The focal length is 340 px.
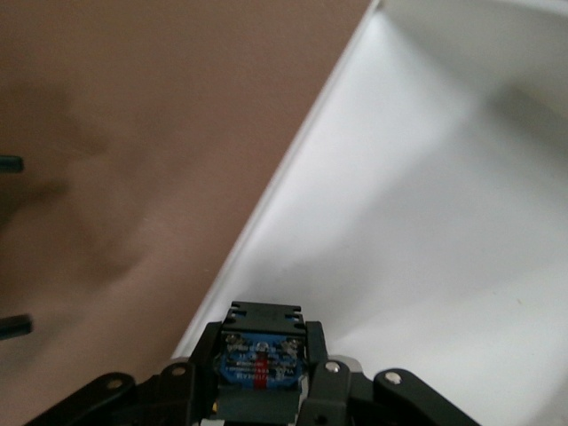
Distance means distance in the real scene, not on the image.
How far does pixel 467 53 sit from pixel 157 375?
226 millimetres

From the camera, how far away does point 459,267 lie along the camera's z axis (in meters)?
0.196

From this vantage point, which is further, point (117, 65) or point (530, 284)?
point (117, 65)

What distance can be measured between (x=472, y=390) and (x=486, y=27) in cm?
20.1

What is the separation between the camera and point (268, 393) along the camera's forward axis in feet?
0.436

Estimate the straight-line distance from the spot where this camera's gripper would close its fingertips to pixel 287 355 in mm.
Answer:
30

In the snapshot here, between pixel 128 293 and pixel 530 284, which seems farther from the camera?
pixel 128 293

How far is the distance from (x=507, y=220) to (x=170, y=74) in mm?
218

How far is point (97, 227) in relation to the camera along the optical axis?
22.8 centimetres

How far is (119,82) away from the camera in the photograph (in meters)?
0.213

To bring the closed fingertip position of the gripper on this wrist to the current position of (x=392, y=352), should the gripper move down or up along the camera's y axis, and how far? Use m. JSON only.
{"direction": "down", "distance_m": 0.021}

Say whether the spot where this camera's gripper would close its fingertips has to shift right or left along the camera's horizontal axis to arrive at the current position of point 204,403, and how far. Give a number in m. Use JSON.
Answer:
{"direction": "left", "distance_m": 0.019}

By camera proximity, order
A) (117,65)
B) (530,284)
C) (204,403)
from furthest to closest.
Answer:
(117,65) → (530,284) → (204,403)

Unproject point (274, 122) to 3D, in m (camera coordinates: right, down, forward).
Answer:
(-0.007, -0.057, 0.216)

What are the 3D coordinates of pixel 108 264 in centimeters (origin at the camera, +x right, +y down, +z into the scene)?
(-12.0, 3.4, 23.1)

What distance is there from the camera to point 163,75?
21.3 centimetres

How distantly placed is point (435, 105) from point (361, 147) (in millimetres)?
50

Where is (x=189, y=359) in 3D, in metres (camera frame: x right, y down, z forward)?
(-0.036, 0.054, 0.126)

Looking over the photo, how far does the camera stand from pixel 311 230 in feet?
0.694

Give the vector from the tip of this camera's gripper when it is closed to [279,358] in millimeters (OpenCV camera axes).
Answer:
(8, -2, -28)

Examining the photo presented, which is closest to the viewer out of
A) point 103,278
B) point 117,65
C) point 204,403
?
point 204,403

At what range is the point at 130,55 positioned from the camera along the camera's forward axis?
211mm

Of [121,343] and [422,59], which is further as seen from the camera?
[121,343]

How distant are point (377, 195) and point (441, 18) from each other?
0.106 metres

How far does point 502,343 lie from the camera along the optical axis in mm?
192

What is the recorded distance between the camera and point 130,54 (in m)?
0.211
